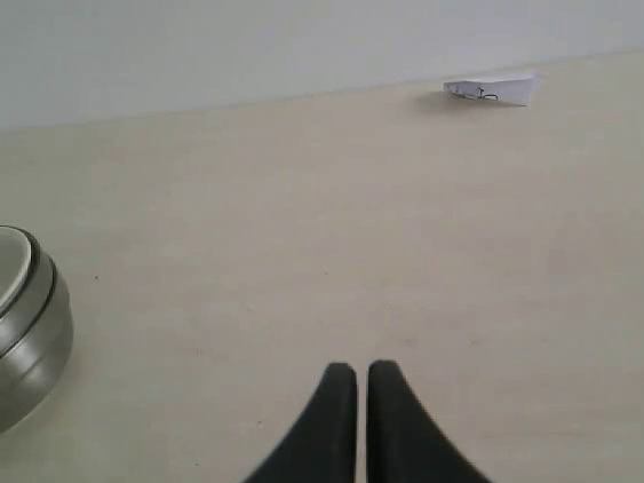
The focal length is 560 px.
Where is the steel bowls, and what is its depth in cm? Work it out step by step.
Pixel: (29, 332)
Edges: (36, 239), (36, 406)
Apparent size = 406 - 239 = 167 px
Physical size ≈ 9.8 cm
Depth = focal length * physical size / apparent size = 560 * 9.8 / 167 = 32.9 cm
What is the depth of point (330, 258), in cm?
41.8
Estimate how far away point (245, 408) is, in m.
0.322
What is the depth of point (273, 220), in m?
0.467
